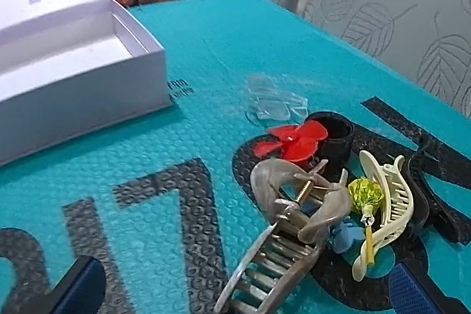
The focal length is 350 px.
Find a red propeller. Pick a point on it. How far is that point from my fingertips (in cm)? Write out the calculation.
Where the fingertips would meet: pixel (242, 248), depth ~ 13.1 cm
Red propeller: pixel (296, 142), depth ~ 24.0 cm
Forward = object depth - fingertip depth = 24.0 - 13.1 = 10.9 cm
Right of the fingertips ~ 3.8 cm
Down from the fingertips ~ -4.6 cm
Distance = sqrt(forward**2 + right**2 + down**2) = sqrt(10.9**2 + 3.8**2 + (-4.6)**2) = 12.4 cm
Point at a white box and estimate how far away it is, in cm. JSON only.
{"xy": [56, 63], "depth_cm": 38.5}
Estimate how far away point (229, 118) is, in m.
0.303
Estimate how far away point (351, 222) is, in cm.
20.5
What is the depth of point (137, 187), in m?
0.238
